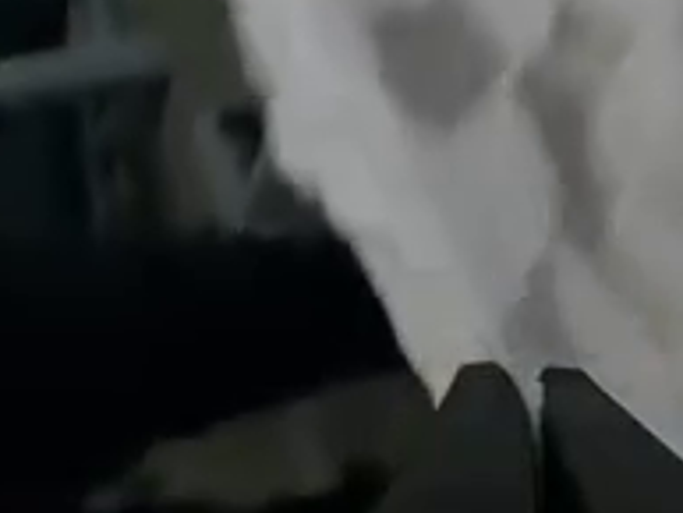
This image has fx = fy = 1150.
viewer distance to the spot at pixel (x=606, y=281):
25 centimeters
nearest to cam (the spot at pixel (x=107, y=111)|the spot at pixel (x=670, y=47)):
the spot at pixel (x=670, y=47)
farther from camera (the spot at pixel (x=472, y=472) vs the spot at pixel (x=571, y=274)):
the spot at pixel (x=571, y=274)
